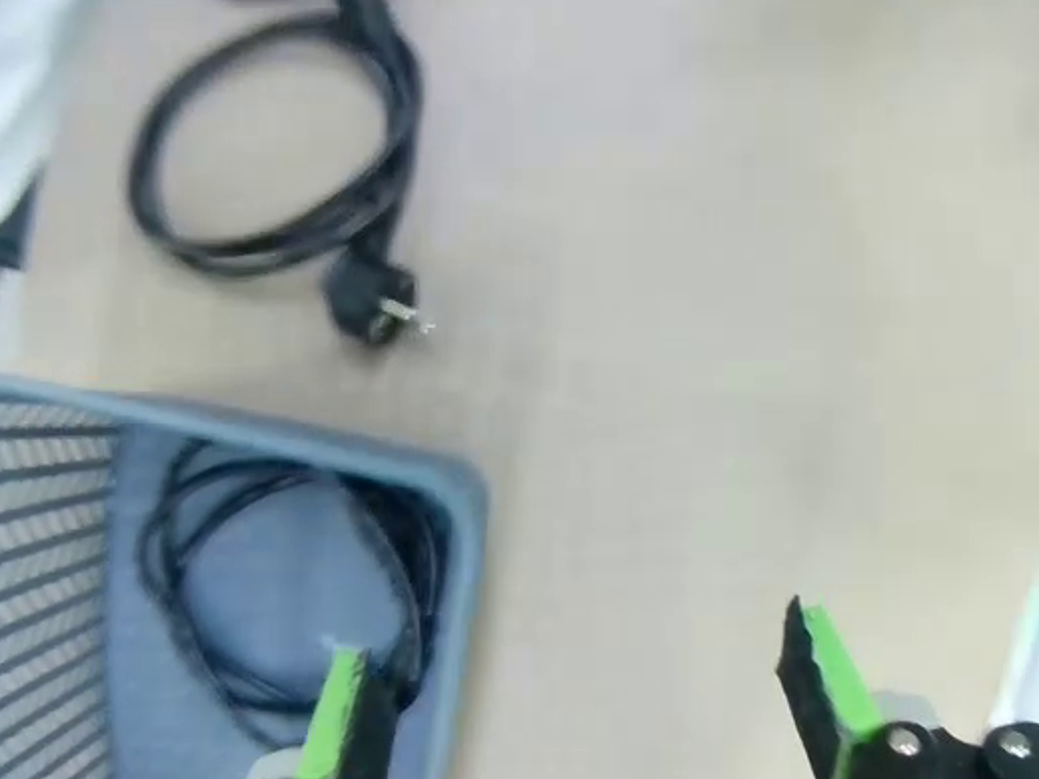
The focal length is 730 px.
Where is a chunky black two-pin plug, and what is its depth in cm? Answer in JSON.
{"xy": [370, 296], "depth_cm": 29.6}
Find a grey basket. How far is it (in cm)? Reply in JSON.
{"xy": [60, 466], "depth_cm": 27.7}
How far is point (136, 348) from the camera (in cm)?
32.4
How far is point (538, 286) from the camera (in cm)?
32.9
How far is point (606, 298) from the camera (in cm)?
33.1
